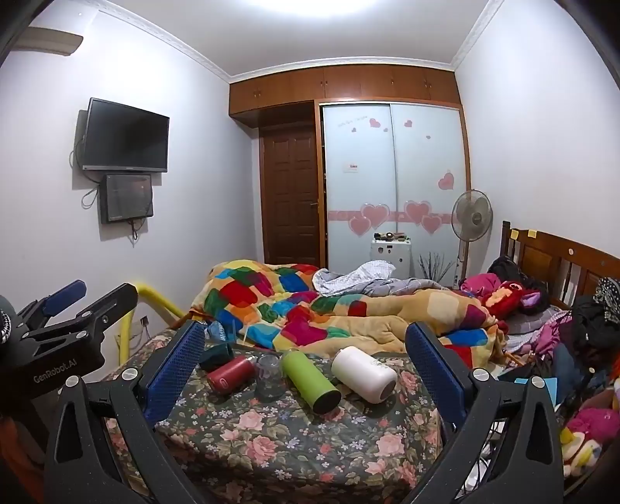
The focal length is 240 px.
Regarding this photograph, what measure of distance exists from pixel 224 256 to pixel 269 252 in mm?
908

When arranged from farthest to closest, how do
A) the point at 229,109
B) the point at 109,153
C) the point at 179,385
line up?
the point at 229,109 > the point at 109,153 > the point at 179,385

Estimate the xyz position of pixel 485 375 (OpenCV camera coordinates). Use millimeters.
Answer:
(71, 47, 64)

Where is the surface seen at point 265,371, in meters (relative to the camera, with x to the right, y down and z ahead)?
(-0.078, 0.242, 0.458)

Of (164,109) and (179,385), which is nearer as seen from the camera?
(179,385)

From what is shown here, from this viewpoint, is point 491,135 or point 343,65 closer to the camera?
point 491,135

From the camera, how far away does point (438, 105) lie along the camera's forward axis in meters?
1.801

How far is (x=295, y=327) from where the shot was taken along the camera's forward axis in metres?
0.868

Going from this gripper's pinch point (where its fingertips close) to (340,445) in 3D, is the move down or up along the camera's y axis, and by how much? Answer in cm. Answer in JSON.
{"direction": "down", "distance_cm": 30.4}

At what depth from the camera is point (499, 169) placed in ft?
4.330

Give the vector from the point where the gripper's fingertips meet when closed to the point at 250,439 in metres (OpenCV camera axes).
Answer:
(-0.100, 0.309, 0.219)

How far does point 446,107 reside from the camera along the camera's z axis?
178.5 cm

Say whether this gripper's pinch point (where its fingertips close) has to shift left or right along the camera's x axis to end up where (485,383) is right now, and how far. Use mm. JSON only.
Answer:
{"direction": "right", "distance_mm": 68}

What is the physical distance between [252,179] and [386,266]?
240.4 centimetres

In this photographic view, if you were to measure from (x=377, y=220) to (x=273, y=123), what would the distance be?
6.184 feet

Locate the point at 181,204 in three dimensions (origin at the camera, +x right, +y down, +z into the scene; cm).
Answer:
(-100.6, -43.3, 178.8)

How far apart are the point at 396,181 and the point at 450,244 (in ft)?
2.743

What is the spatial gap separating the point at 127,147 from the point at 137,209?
41.9 centimetres

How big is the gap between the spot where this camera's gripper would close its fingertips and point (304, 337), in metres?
0.744

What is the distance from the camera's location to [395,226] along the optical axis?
2241 mm

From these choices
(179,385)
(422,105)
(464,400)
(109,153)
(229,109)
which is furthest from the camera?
(229,109)

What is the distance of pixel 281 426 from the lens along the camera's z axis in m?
0.382

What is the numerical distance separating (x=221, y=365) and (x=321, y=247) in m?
2.001

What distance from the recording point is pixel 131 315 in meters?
1.214

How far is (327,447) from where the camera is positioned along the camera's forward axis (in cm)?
32.7

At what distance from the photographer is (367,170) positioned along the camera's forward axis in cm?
219.5
